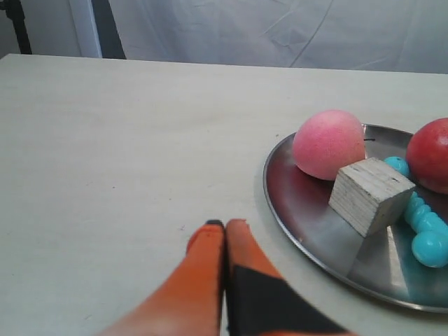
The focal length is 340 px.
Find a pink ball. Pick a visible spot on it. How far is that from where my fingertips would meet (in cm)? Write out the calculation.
Where the fingertips would meet: at (227, 244), depth ~ 12.0 cm
Pink ball: at (329, 143), depth ~ 36.7 cm
Forward = object depth - fingertip depth = 36.7 - 12.0 = 24.7 cm
Right of the fingertips ~ 11.2 cm
Down from the fingertips ~ -4.2 cm
Straight-line distance = sqrt(forward**2 + right**2 + down**2) = sqrt(24.7**2 + 11.2**2 + (-4.2)**2) = 27.4 cm
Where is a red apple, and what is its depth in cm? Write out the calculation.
Position in the image: (427, 153)
Edges: (426, 124), (426, 187)
Size in the image = 187 - 124 = 63 px
Real size ~ 7.0 cm
Depth = focal length * real size / size in the image = 340 * 7.0 / 63 = 37.8 cm
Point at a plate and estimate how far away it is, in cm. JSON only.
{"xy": [379, 265], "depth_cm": 31.1}
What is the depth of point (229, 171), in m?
0.421
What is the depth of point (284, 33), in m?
0.788
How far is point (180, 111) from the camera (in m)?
0.532
